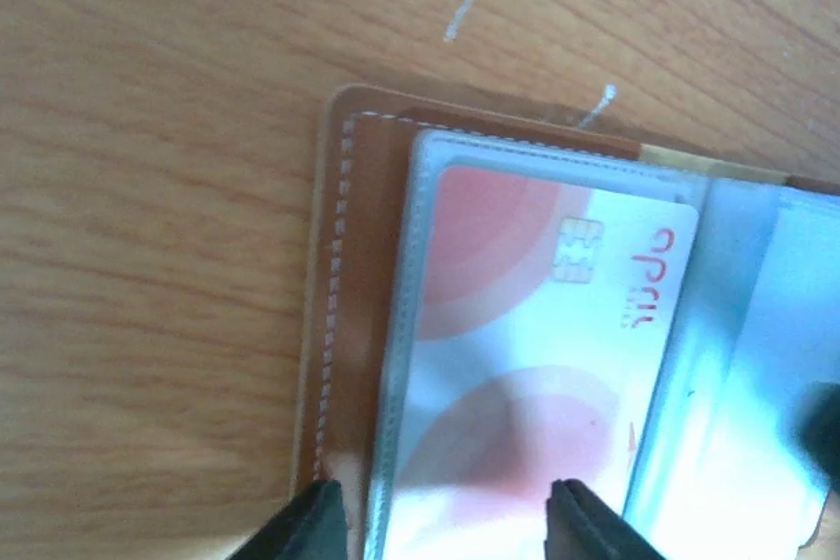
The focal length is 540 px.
- gap fingertips the brown card holder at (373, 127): 2.6 inches
